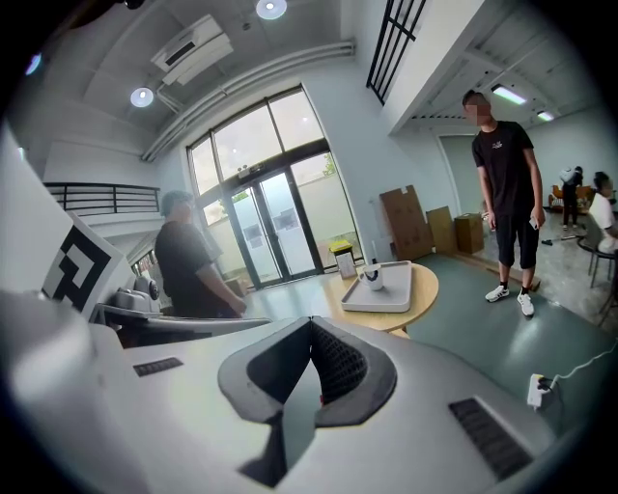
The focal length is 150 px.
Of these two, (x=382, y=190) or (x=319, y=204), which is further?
(x=319, y=204)

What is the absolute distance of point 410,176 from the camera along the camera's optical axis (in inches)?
91.04

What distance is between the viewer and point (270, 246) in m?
3.109

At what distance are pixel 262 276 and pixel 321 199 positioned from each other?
2162mm

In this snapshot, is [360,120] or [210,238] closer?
[360,120]

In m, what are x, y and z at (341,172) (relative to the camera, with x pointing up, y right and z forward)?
(1.371, 0.580, 2.499)

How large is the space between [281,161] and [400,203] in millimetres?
2453

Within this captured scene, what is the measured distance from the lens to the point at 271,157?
2.790m

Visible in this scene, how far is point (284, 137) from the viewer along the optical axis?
8.894 feet

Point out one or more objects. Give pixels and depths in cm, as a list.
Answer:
- cup (374,277): 55.1 cm

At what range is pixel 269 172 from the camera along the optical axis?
284.3cm

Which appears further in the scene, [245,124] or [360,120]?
[245,124]

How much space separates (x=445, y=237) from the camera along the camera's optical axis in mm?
2291

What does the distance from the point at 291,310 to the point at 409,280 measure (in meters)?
1.861

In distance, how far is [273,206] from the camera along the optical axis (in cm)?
298.5

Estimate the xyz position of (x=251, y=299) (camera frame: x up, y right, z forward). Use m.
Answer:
(-1.122, -1.225, 2.840)

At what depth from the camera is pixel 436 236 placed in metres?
2.313

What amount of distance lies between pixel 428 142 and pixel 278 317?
428.4 cm
